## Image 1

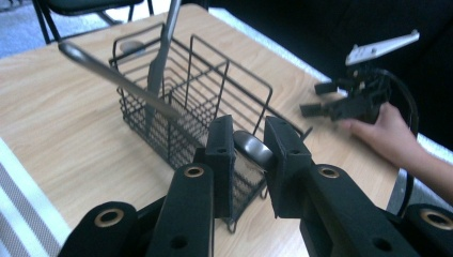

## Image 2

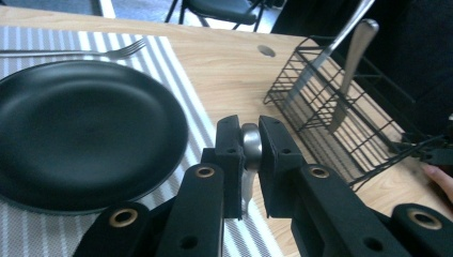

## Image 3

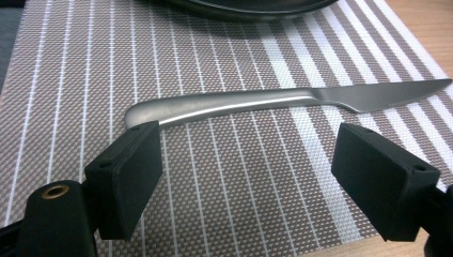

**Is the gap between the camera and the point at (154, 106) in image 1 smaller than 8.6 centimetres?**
nope

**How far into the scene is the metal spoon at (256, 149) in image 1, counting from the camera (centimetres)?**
9

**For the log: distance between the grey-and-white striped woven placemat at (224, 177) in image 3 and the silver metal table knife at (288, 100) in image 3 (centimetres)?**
6

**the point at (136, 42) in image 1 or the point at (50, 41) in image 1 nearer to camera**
point at (136, 42) in image 1

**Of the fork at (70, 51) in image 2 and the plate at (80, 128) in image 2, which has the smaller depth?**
plate

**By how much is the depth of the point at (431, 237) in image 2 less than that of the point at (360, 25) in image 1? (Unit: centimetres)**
101

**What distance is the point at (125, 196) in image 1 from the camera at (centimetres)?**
28

